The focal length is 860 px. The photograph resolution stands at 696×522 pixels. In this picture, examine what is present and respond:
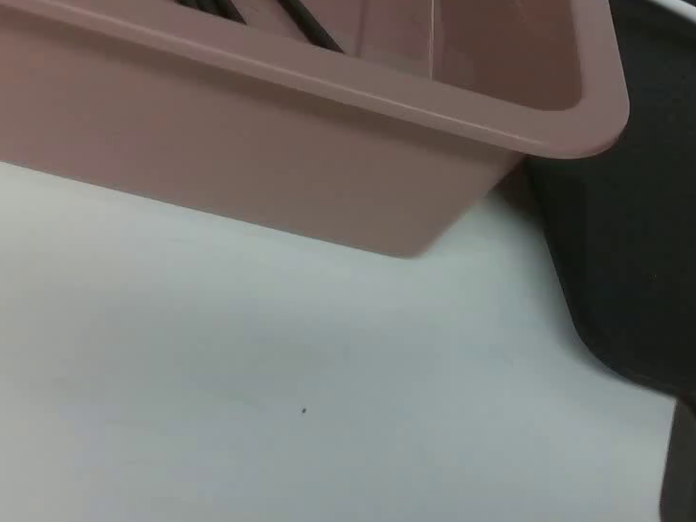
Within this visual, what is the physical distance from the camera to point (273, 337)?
0.868ft

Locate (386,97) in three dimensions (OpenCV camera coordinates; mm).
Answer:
(9, -40, 210)

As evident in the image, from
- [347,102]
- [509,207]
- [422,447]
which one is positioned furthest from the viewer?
[509,207]

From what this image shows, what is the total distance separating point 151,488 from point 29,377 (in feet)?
0.15

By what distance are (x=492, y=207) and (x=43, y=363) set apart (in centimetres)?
17.3

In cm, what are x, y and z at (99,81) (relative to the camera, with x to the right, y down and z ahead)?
(-6.6, -4.8, 23.4)

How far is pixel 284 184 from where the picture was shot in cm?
26.6

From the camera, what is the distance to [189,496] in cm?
22.6

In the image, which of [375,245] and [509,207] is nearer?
[375,245]

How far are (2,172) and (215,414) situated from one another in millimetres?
105

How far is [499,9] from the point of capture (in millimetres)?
340

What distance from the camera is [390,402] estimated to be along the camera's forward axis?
26.1cm

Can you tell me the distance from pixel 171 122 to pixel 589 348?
0.15 m

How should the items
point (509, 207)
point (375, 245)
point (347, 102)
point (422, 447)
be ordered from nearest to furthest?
point (347, 102), point (422, 447), point (375, 245), point (509, 207)

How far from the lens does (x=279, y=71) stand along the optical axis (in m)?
0.21

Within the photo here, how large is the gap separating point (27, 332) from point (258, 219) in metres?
0.08

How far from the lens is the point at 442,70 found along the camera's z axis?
374 millimetres

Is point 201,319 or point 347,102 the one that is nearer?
point 347,102

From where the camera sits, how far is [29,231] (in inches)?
10.44

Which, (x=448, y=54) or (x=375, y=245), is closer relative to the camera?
(x=375, y=245)

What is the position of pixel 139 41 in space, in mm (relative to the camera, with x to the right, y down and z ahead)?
(-48, -51, 203)

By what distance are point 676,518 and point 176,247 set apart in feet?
0.64

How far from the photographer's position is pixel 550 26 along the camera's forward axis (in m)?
0.28
